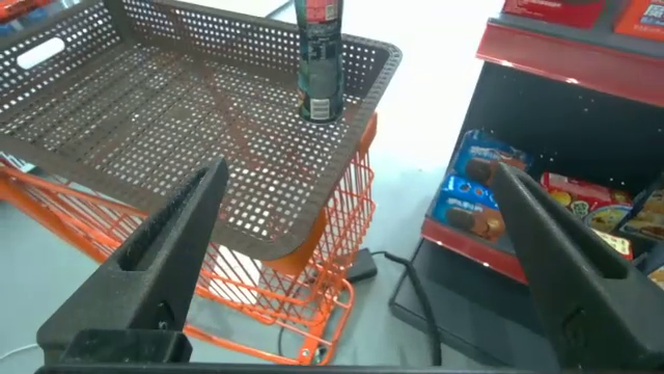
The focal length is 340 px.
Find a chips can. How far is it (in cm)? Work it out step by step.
Position in the image: (317, 62)
Edge pixels: (299, 61), (341, 61)
Span in pixels = 341 - 299 = 42 px
Real span ≈ 4.9 cm
Distance from the camera = focal length × real span / span in pixels = 340 × 4.9 / 42 = 39.7 cm
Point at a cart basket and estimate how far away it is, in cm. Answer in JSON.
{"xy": [126, 114], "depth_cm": 46.5}
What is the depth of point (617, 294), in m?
0.07
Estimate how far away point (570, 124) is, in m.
0.64
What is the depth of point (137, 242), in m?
0.09
